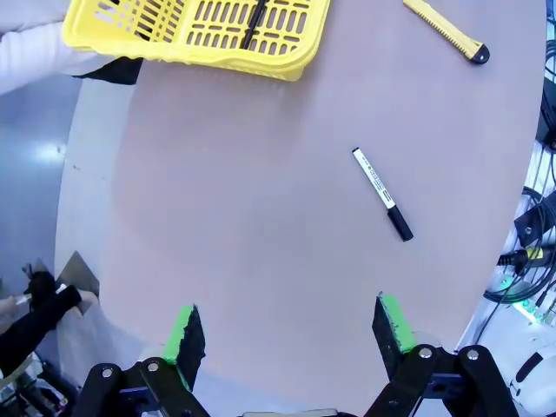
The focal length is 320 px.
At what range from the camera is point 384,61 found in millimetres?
363

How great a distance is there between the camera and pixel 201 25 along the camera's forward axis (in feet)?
1.284

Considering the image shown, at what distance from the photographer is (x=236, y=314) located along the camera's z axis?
45.3 centimetres

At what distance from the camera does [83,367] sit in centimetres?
170.9

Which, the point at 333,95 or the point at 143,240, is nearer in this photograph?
the point at 333,95

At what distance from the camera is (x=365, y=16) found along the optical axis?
0.355 metres

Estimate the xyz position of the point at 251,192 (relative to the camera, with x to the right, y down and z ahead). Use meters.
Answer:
(-0.033, -0.026, 0.419)

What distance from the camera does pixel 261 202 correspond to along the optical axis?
419 mm

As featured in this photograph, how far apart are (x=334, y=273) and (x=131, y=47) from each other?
360 millimetres

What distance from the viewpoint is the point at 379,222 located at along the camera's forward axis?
0.398 metres

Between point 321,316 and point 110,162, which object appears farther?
point 110,162

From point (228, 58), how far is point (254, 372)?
45.3 cm

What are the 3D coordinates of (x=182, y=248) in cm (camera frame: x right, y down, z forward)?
(-13.9, 5.5, 45.0)

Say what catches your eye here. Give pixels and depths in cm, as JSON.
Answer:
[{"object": "thin black pen", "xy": [254, 21], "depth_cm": 36.9}]

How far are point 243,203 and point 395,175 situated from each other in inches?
8.08

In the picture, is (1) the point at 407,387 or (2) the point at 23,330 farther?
(2) the point at 23,330

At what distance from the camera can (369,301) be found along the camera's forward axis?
41.6 centimetres

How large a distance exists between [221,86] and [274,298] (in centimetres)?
30.5
